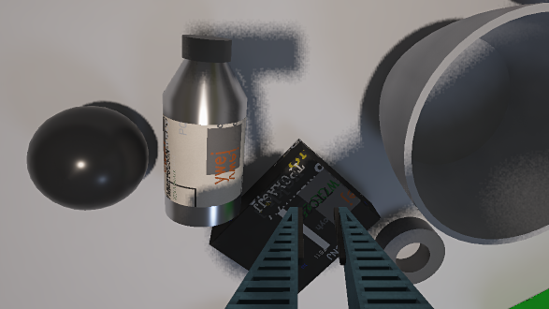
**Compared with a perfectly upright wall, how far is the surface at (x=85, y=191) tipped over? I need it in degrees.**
69 deg

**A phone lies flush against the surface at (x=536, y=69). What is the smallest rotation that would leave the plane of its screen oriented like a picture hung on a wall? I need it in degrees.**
16 deg

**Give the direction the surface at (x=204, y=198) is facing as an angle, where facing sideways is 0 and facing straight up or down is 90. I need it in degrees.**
83 deg

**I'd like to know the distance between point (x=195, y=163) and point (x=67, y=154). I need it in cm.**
6.8 centimeters

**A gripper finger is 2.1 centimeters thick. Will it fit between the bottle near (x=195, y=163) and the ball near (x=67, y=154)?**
no

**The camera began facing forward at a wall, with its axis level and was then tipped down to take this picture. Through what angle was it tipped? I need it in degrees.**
67 deg

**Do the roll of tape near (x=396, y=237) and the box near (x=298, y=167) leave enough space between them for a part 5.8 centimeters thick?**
no

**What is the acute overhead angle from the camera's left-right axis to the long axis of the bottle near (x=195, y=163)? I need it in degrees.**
85 deg

